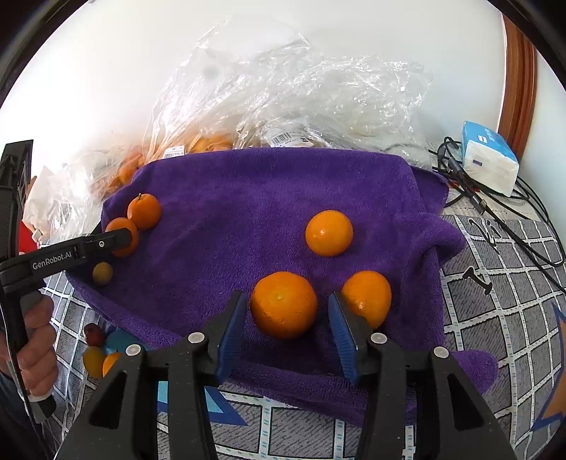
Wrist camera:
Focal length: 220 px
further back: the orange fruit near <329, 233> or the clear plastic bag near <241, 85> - The clear plastic bag.
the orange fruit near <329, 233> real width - 0.03 m.
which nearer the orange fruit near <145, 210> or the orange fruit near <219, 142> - The orange fruit near <145, 210>.
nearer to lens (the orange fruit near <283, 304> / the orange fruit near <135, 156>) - The orange fruit near <283, 304>.
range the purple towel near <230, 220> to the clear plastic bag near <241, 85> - 0.22 m.
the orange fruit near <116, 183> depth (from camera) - 0.29 m.
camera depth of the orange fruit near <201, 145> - 0.27 m.
